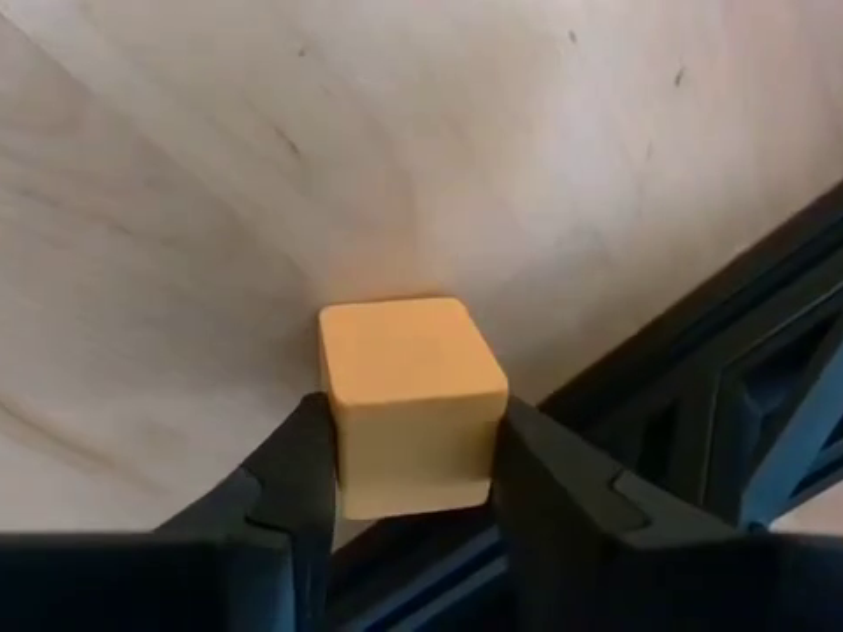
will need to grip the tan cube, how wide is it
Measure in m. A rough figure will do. Around 0.03m
